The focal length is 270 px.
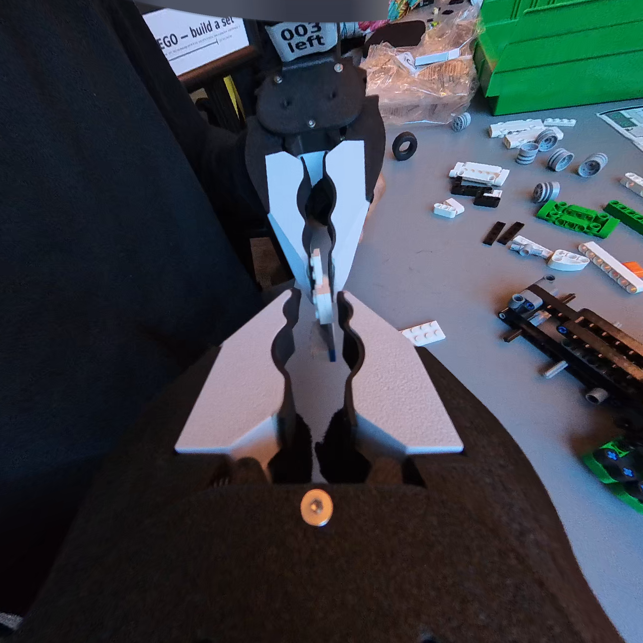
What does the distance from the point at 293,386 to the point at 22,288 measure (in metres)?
0.168

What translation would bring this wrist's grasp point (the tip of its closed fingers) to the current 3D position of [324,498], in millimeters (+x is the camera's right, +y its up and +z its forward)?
(1, -49, -101)

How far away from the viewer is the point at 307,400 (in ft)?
0.673

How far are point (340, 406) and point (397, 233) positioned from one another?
0.190 m

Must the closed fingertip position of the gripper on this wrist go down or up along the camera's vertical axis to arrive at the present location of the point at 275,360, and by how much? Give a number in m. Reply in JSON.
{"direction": "down", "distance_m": 0.028}

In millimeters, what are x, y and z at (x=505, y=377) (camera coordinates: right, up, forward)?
(129, -39, 189)

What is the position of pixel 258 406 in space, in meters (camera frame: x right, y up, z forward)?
(-0.017, -0.023, 0.073)

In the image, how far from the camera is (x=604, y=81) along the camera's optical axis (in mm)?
326

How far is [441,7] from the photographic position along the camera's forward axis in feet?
2.466

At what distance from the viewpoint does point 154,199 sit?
0.206 meters

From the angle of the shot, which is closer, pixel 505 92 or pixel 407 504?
pixel 407 504

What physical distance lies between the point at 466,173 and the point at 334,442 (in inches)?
12.67

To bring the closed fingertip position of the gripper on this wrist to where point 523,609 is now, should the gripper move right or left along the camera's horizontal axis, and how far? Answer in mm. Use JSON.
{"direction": "right", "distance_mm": 30}

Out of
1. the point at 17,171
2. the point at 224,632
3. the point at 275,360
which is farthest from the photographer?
the point at 17,171

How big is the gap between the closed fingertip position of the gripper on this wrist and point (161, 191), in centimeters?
16.6

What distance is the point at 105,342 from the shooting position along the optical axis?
0.182 metres

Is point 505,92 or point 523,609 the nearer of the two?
point 523,609

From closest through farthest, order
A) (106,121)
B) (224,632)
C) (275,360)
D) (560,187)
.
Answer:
(224,632) < (275,360) < (106,121) < (560,187)

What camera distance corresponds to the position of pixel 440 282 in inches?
9.52

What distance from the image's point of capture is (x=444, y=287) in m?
0.239

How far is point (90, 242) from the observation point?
165 millimetres

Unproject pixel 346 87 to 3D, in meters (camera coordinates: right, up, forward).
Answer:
(0.016, 0.149, 0.172)

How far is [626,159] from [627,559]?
0.365 meters

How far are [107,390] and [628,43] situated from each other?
23.94 inches

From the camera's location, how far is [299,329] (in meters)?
0.243

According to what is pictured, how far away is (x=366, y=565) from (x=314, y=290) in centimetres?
11.7

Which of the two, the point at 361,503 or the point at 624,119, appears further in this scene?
the point at 624,119
